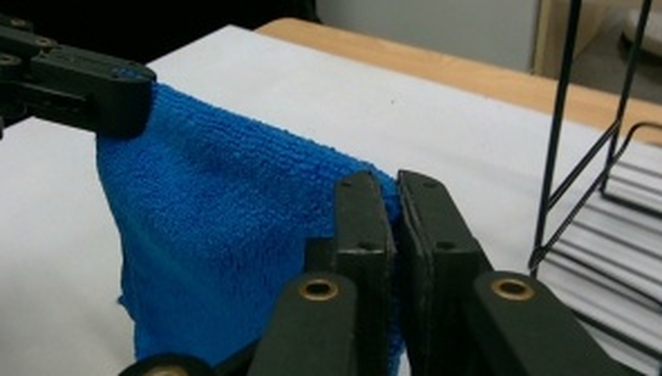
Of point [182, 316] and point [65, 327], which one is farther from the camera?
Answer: Point [65, 327].
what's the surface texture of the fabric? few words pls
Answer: Fuzzy, looped terry-like texture
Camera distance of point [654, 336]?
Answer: Roughly 253 millimetres.
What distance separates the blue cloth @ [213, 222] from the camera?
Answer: Roughly 158 millimetres.
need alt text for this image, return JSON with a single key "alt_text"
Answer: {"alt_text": "Two black robot grippers with a blue cloth stretched between them over a white surface, next to a black wire rack"}
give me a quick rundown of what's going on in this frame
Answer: Two black grippers are at a blue cloth, one at its upper left corner and the other at its right side, with the cloth hanging between them. Below is a white-covered surface with a light wood edge behind it. A black wire rack stands on the right.
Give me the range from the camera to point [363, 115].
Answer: Roughly 465 millimetres.
